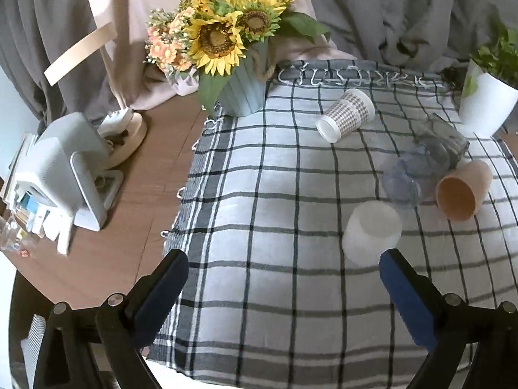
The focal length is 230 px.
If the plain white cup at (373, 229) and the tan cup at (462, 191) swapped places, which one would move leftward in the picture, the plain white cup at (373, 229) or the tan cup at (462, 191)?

The tan cup

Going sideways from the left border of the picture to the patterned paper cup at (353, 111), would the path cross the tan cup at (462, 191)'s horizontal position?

No

